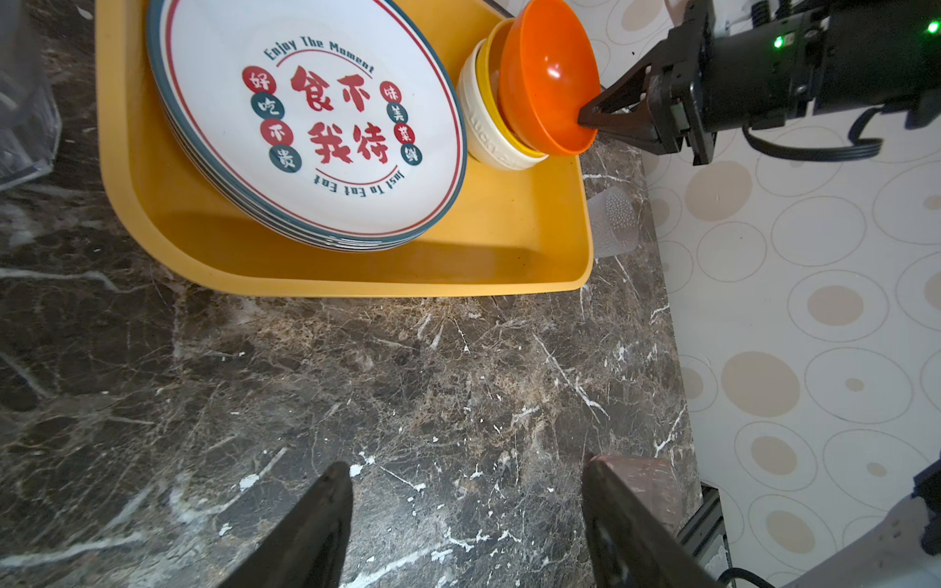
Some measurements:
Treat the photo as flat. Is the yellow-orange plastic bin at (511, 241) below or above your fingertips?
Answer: Above
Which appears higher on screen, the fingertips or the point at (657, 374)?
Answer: The point at (657, 374)
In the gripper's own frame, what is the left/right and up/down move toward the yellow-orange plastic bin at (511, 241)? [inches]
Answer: Right by 2.2 in, down by 1.1 in
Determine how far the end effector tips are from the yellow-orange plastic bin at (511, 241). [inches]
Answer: 11.8 in
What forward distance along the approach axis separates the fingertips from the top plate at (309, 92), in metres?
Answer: 0.201 m
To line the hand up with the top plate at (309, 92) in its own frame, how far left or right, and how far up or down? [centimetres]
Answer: Left by 10.5 cm, up by 10.2 cm
